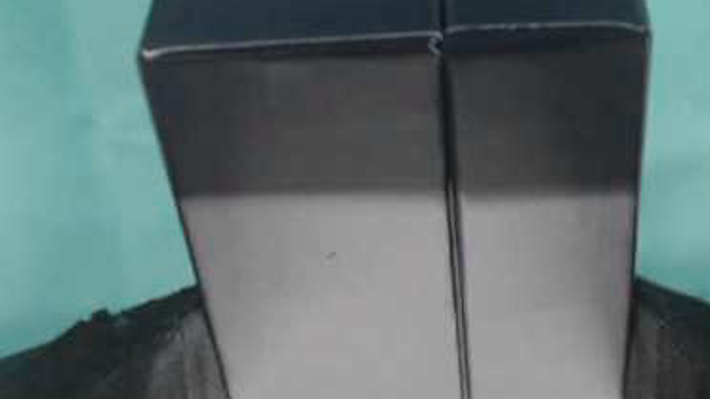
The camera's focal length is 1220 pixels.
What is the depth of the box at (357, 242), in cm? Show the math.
Actual size ≈ 4.9 cm
Endpoints: (187, 242), (632, 242)
Size in pixels = 632 - 187 = 445 px
Distance from the camera = focal length · actual size / size in pixels = 1220 · 4.9 / 445 = 13.4 cm
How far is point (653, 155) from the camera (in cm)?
48.6
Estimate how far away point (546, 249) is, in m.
0.134
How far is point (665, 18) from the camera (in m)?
0.457
